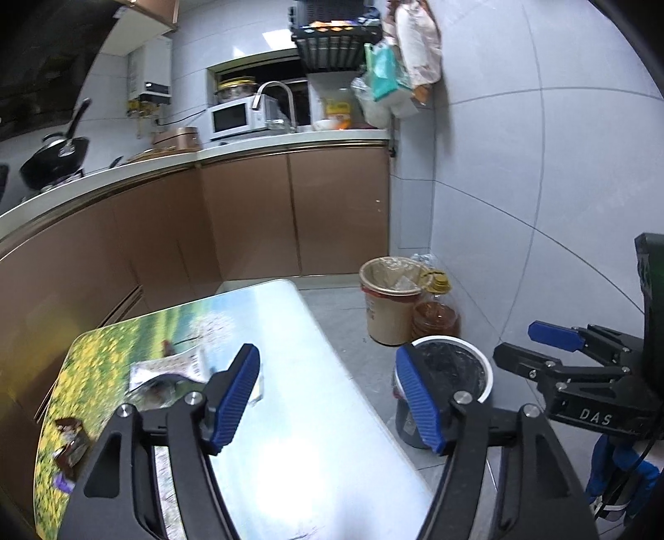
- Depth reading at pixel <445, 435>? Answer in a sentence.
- The distance from the camera to pixel <445, 435> comes out to 6.1 cm.
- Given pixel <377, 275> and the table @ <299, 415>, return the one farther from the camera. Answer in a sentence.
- Of pixel <377, 275> and the table @ <299, 415>, the camera is farther from pixel <377, 275>.
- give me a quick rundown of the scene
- It's a kitchen with brown cabinets under a pale counter that runs along the left and back, with a wok, a microwave and a sink faucet on it. In front is a table with a glossy, flower-patterned top and some litter on its left side. Bins and a bottle with a yellow cap stand on the floor by the grey tiled wall.
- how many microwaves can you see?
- One
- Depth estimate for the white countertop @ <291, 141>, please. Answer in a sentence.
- Along the camera's viewing axis, the white countertop @ <291, 141> is 98.5 cm out.
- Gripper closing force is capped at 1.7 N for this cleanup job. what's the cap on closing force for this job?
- 1.7 N
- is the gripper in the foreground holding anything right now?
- No, its blue-padded jaws are open with nothing gripped between them.
